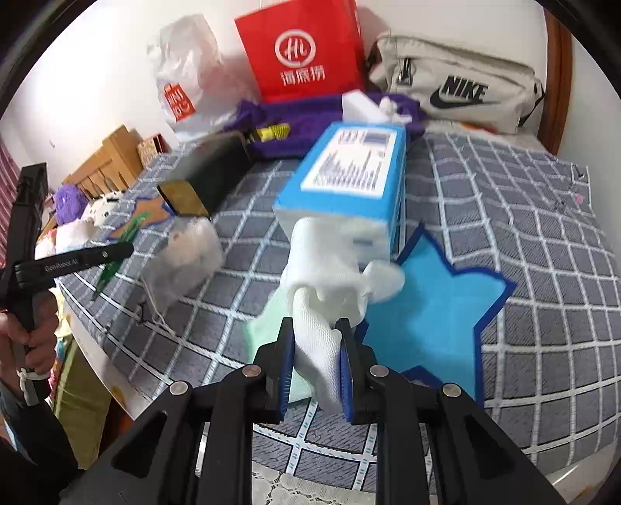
The picture puts the white cloth at [330, 268] at a depth of 4.8 inches.
The picture puts point [416, 188] at a depth of 9.4 inches.
The blue tissue pack at [349, 175] lies at roughly 7.0 inches from the camera.
From where the picture was taken, the mint green cloth at [267, 330] is about 6.7 inches away.
The scene depth at point [306, 105] is 16.5 inches.
